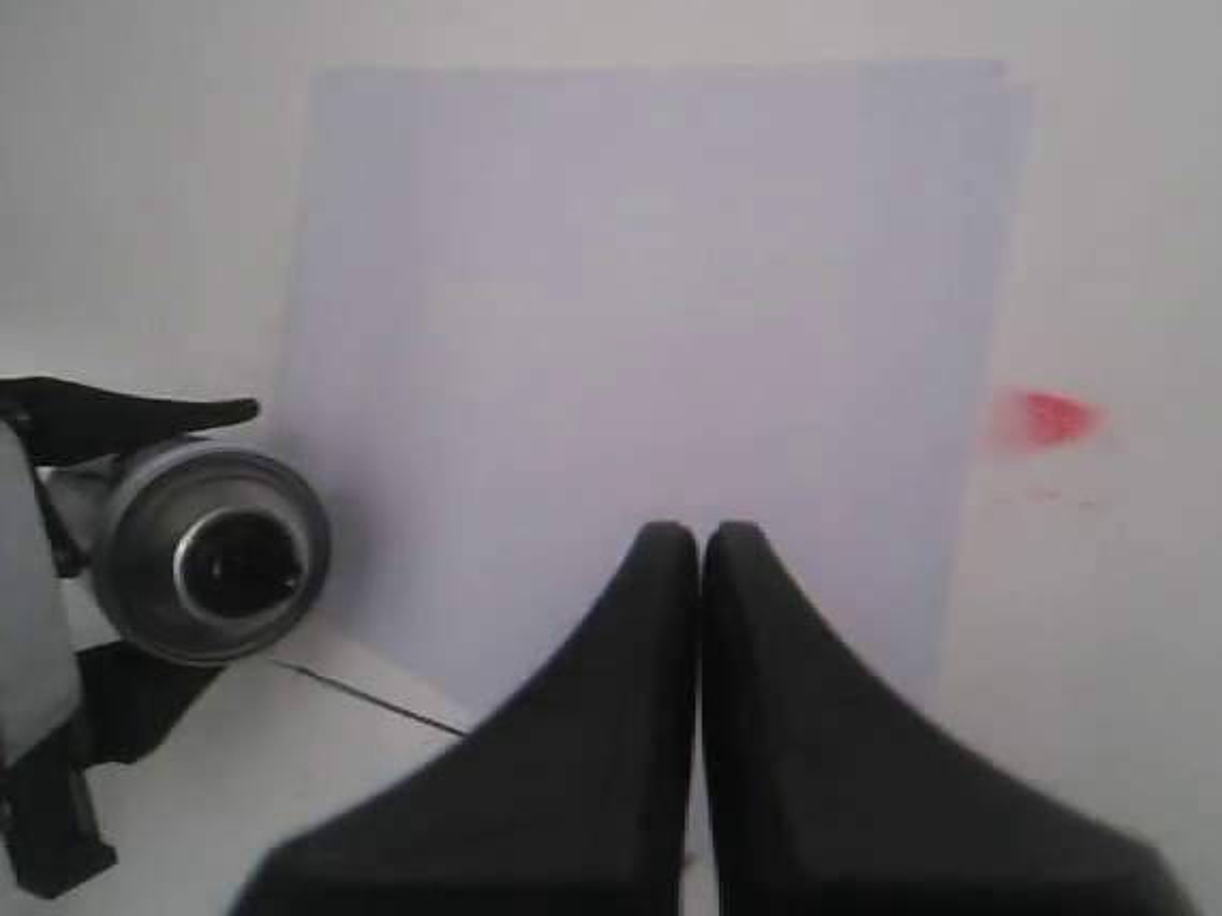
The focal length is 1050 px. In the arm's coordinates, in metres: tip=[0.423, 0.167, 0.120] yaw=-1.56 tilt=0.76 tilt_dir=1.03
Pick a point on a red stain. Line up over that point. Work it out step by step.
Red stain: at (1043, 418)
Where the gripper would land: (1077, 530)
Gap right in the image: about -0.008 m
Gap up in the image: about 0.024 m
Image right, in the arm's axes = (cos(yaw), sin(yaw)) = (cos(-1.56), sin(-1.56)) = (0.011, -1.000)
Image up, in the arm's axes = (-sin(yaw), cos(yaw)) = (1.000, 0.011)
Move = gap right * image right + gap up * image up = -0.008 * (0.011, -1.000) + 0.024 * (1.000, 0.011) = (0.024, 0.008) m
Target = tip + move = (0.423, 0.167) + (0.024, 0.008) = (0.447, 0.175) m
Distance to move = sqrt(0.024^2 + 0.008^2) = 0.025 m
Lined up to begin with (within 0.02 m)? 0.025 >= 0.02, so no
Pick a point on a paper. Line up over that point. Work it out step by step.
Paper: at (640, 296)
Where the gripper would land: (1077, 530)
Gap right in the image: about -0.126 m
Gap up in the image: about 0.054 m
Image right, in the arm's axes = (cos(yaw), sin(yaw)) = (cos(-1.56), sin(-1.56)) = (0.011, -1.000)
Image up, in the arm's axes = (-sin(yaw), cos(yaw)) = (1.000, 0.011)
Move = gap right * image right + gap up * image up = -0.126 * (0.011, -1.000) + 0.054 * (1.000, 0.011) = (0.053, 0.127) m
Target = tip + move = (0.423, 0.167) + (0.053, 0.127) = (0.476, 0.294) m
Distance to move = sqrt(0.053^2 + 0.127^2) = 0.138 m
Lined up to begin with (within 0.02 m)? 0.138 >= 0.02, so no
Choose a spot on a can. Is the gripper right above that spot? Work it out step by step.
Can: at (127, 529)
Where the gripper would land: (1077, 530)
Gap right in the image: about -0.227 m
Gap up in the image: about -0.013 m
Image right, in the arm's axes = (cos(yaw), sin(yaw)) = (cos(-1.56), sin(-1.56)) = (0.011, -1.000)
Image up, in the arm's axes = (-sin(yaw), cos(yaw)) = (1.000, 0.011)
Move = gap right * image right + gap up * image up = -0.227 * (0.011, -1.000) + (-0.013) * (1.000, 0.011) = (-0.015, 0.227) m
Target = tip + move = (0.423, 0.167) + (-0.015, 0.227) = (0.408, 0.394) m
Distance to move = sqrt((-0.015)^2 + 0.227^2) = 0.227 m
Lined up (within 0.02 m)? 0.227 >= 0.02, so no
